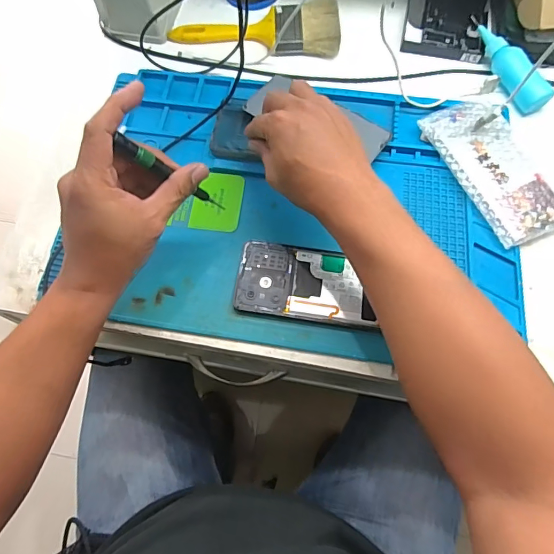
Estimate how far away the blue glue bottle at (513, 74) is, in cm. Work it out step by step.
Edges: (476, 24), (541, 108)
Physical size ≈ 12.7 cm
Apparent size = sqrt((541 - 476)^2 + (108 - 24)^2) = 106 px
Focal length ≈ 420 px
Distance = focal length * physical size / apparent size = 420 * 12.7 / 106 = 50.3 cm
